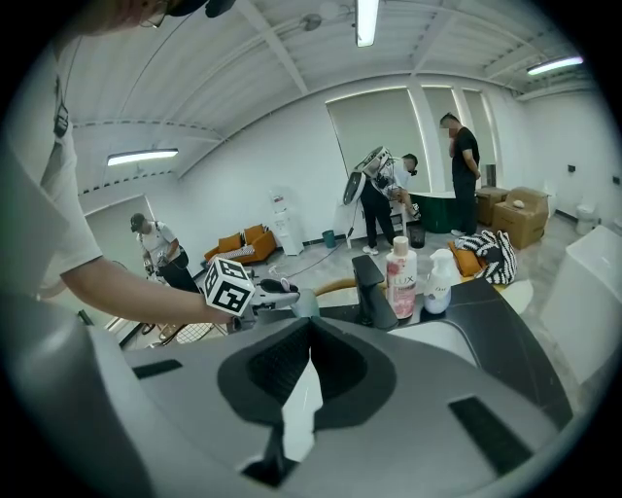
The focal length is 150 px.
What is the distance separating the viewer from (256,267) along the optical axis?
271.8 cm

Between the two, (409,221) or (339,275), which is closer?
(339,275)

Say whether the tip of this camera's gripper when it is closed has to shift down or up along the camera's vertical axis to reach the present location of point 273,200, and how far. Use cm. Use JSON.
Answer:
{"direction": "up", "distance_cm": 87.3}

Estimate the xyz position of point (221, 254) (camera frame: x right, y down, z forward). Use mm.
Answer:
(-2058, 143, 3058)

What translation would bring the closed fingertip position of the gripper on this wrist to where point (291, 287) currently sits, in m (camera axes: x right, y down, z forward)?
(-0.041, 0.042, 0.239)

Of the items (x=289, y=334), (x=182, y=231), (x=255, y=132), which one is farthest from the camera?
(x=182, y=231)

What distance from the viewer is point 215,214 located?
3.117 metres

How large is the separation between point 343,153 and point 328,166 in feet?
1.193

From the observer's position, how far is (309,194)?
2.584 metres

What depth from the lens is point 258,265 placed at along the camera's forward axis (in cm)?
281.9

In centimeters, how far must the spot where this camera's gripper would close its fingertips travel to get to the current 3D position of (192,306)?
25.6

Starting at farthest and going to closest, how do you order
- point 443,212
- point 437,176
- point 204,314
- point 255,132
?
point 255,132
point 437,176
point 443,212
point 204,314

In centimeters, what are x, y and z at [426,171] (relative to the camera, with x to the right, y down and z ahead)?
(203.8, -135.5, 203.7)

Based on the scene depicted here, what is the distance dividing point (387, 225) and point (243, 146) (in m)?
2.913

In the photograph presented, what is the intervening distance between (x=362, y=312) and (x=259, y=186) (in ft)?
9.644

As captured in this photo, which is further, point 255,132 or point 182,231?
point 182,231

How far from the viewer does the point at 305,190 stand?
256.7cm

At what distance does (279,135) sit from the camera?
222.0 cm

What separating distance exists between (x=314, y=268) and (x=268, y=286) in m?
1.829

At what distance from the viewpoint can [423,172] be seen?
6.758 feet

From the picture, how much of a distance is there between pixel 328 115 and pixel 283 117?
783 millimetres

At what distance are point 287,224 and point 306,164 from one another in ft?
3.637

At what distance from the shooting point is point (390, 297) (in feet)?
0.990

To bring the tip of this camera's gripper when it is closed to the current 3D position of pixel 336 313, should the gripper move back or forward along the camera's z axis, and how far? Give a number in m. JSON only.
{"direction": "forward", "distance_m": 0.306}

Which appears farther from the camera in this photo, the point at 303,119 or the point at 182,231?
the point at 182,231

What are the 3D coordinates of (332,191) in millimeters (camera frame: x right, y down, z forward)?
(386, -1012, 2494)

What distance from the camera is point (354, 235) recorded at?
2.320 metres
